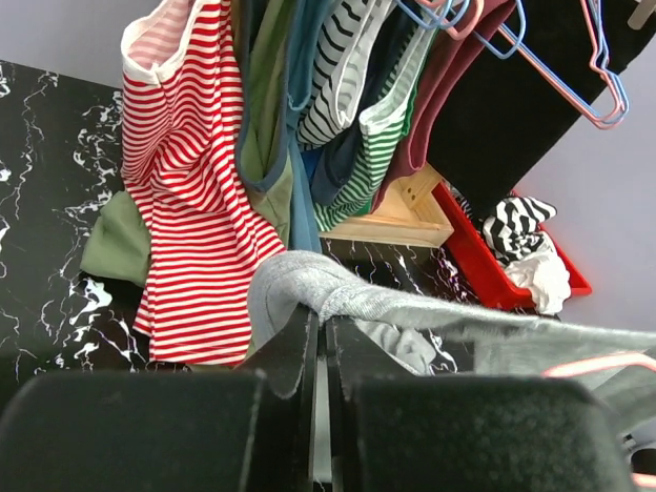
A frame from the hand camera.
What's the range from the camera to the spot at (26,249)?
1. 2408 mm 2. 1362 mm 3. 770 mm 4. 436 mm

4. 436 mm

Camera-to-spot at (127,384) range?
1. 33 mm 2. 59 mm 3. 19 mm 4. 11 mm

1. 33 mm

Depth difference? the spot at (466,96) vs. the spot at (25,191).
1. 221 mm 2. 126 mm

1. 221 mm

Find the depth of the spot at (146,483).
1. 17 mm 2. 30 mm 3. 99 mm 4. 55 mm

2. 30 mm

